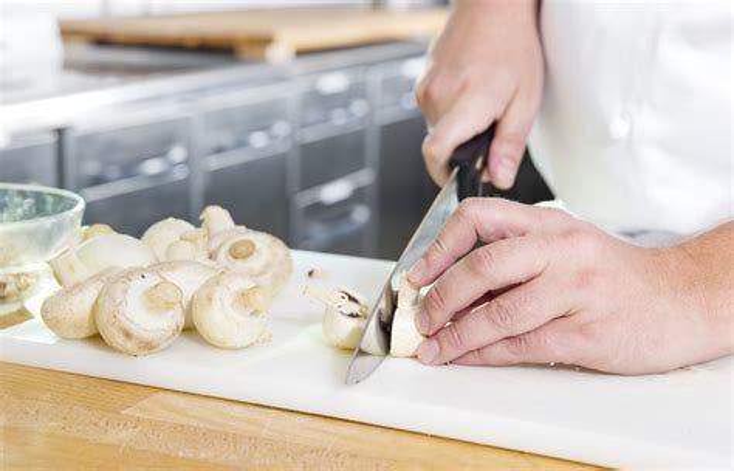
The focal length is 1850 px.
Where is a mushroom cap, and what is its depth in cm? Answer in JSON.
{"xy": [140, 312], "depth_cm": 108.7}
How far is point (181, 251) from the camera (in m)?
1.17
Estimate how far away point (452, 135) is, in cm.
137.4
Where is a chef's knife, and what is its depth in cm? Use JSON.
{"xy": [417, 245], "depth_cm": 118.2}
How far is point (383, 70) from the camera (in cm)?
300.0
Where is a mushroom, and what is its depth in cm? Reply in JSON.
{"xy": [99, 257], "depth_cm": 114.9}
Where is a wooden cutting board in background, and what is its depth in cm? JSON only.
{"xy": [260, 30], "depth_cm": 269.6}
